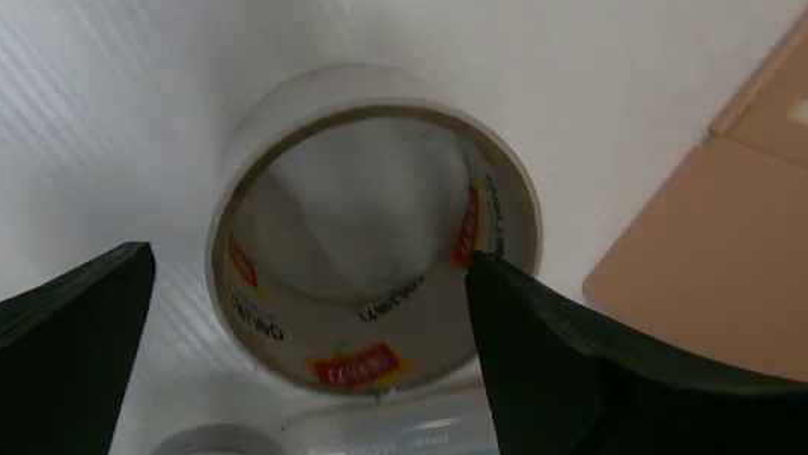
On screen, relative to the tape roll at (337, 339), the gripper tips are higher.
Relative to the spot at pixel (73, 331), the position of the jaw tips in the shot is higher.
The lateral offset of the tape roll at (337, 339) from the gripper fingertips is 9 mm to the right.
